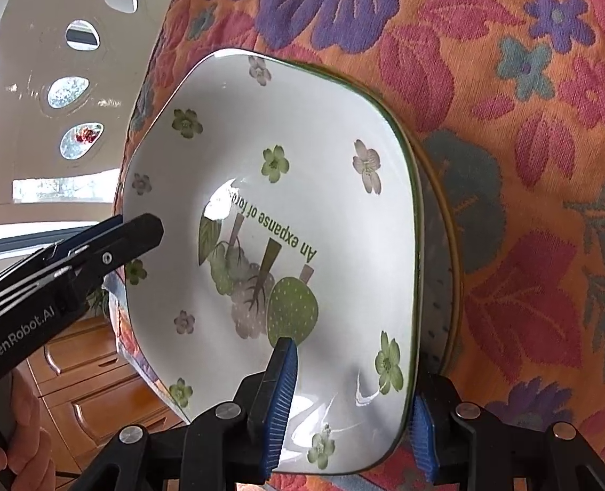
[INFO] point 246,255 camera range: 0.14 meters
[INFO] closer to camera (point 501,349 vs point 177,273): point 501,349
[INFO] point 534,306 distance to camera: 0.10 meters
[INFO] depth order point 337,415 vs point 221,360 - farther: point 221,360
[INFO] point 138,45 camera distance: 0.29 meters
